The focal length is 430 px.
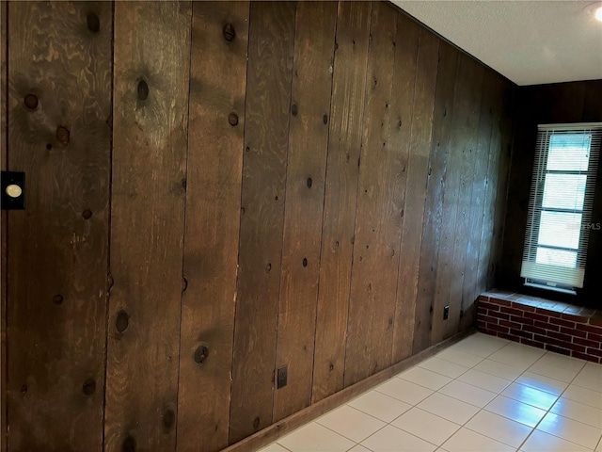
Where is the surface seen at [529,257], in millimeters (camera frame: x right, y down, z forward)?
(2299, 318, 4316)

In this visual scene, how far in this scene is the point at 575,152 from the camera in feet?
13.2

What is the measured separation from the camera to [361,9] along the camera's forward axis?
236 centimetres

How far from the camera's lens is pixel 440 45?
3070mm

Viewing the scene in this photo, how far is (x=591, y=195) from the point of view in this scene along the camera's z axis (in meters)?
3.94

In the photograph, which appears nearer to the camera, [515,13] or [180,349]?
[180,349]

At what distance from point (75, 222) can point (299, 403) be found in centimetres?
156

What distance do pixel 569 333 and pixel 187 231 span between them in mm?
3553

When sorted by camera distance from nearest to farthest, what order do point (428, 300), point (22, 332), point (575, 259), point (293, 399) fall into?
point (22, 332) < point (293, 399) < point (428, 300) < point (575, 259)

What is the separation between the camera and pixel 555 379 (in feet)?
10.6

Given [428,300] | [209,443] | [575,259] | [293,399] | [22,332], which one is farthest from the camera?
[575,259]

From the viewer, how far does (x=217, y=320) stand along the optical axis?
1863 mm

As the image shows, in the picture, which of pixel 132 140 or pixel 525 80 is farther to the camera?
pixel 525 80

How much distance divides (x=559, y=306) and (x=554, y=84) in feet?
6.92

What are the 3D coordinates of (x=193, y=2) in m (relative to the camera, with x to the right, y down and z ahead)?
(-0.40, -0.84, 1.60)

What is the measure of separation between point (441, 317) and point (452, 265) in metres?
0.45

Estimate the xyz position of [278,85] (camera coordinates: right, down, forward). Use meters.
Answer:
(-0.10, -0.65, 1.98)

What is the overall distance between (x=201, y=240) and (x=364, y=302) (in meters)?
1.32

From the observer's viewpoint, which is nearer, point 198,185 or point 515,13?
point 198,185

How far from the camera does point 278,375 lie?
2209 mm

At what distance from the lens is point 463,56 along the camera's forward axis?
11.0ft

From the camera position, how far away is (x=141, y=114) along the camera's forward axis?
151 centimetres

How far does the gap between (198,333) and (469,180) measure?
2.79 meters
